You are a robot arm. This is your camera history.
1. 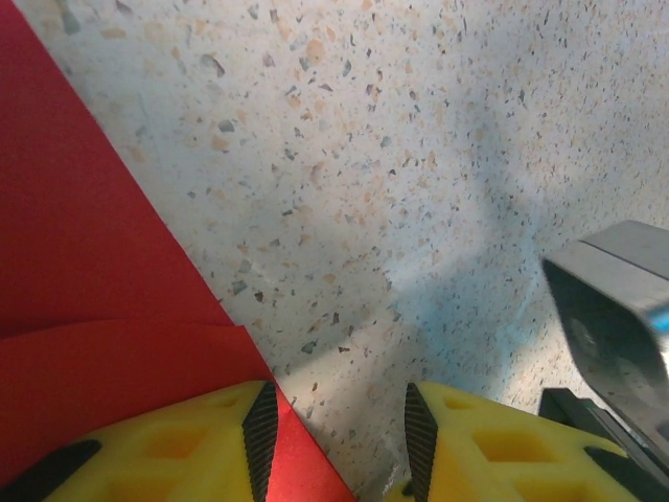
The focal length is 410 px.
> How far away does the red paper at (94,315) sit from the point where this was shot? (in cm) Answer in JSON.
{"answer_cm": 6.5}
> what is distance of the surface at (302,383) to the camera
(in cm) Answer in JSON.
{"answer_cm": 10.2}
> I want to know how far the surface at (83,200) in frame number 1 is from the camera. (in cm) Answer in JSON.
{"answer_cm": 6.2}
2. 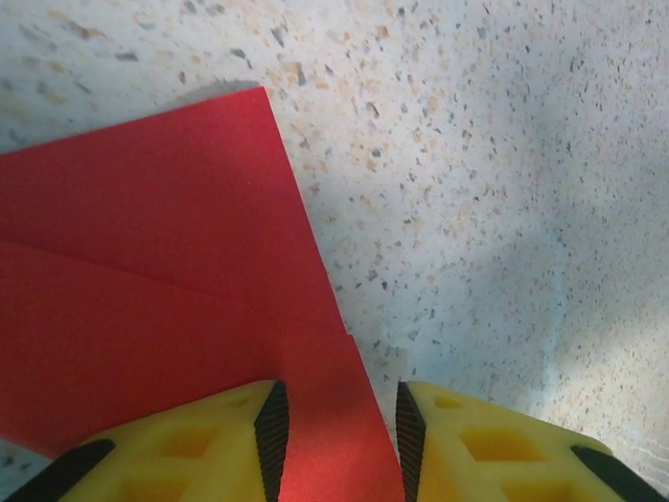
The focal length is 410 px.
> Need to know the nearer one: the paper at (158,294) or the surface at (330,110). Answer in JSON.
{"answer": "paper at (158,294)"}
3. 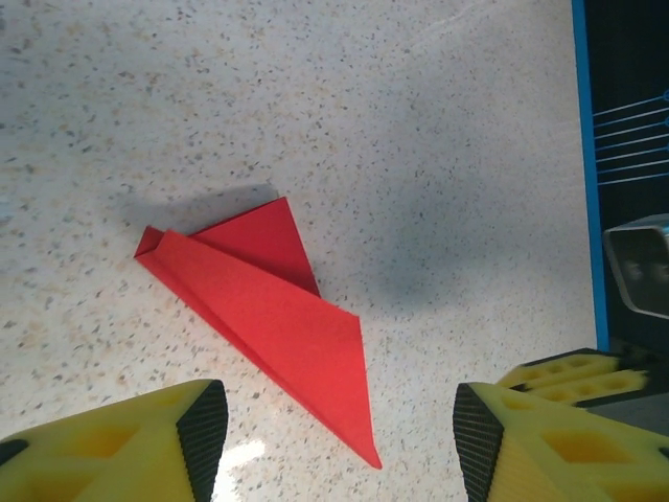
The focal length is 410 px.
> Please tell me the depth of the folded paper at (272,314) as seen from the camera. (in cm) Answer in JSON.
{"answer_cm": 19.4}
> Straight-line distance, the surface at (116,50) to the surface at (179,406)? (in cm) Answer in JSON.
{"answer_cm": 17.0}
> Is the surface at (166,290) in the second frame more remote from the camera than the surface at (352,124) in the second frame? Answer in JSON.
{"answer": false}
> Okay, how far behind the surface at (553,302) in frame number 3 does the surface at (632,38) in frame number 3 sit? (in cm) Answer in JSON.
{"answer_cm": 12.9}
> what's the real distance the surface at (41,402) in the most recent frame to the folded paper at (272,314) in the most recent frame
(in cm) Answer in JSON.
{"answer_cm": 9.6}
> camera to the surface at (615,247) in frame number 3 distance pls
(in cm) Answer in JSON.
{"answer_cm": 19.2}
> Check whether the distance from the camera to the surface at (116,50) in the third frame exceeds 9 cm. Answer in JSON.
{"answer": true}
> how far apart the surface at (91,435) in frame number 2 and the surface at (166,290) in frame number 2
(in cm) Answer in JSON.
{"answer_cm": 2.8}
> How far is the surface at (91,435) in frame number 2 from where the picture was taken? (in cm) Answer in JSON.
{"answer_cm": 7.0}
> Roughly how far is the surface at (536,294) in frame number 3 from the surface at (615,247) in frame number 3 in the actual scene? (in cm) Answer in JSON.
{"answer_cm": 27.6}
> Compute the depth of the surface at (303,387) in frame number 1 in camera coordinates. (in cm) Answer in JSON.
{"answer_cm": 10.2}
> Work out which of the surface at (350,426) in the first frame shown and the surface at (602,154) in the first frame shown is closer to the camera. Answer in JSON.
{"answer": "surface at (350,426) in the first frame shown"}
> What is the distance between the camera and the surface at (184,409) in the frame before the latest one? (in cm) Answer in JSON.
{"answer_cm": 7.4}
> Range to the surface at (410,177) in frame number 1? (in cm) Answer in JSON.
{"answer_cm": 11.1}
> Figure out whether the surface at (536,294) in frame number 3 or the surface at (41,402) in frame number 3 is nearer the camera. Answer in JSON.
{"answer": "surface at (41,402) in frame number 3"}
